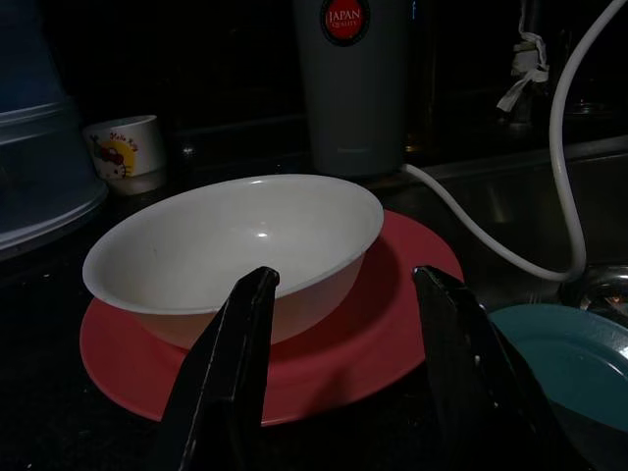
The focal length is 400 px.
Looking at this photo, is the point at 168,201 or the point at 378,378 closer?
the point at 378,378

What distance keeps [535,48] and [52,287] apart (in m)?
0.573

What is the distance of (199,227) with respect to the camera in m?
0.273

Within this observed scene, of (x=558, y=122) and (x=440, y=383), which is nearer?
(x=440, y=383)

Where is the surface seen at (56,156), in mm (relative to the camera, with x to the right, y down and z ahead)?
(-251, -71, 388)

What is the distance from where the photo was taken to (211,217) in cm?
27.8

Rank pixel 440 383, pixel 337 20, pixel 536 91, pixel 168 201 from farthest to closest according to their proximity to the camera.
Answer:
pixel 536 91 > pixel 337 20 > pixel 168 201 > pixel 440 383

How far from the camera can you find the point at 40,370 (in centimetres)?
21.6

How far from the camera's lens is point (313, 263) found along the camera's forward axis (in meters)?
0.252

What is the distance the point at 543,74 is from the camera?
49.0 centimetres

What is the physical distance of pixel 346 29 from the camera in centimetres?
37.0

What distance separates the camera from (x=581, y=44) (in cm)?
39.2

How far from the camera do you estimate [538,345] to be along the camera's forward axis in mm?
401

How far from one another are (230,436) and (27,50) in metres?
0.461

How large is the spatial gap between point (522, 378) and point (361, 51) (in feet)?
1.201

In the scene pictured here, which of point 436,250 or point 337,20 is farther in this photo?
point 337,20

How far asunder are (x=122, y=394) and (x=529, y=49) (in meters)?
0.561

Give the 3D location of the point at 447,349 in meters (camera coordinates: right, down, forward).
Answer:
(0.027, 0.025, 0.083)

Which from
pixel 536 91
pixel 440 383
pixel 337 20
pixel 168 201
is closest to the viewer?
pixel 440 383

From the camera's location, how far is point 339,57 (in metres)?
0.383

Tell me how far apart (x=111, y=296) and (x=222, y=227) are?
0.371 ft

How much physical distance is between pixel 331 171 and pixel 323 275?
0.294 m

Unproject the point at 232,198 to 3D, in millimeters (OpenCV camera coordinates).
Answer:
(-60, -23, 286)
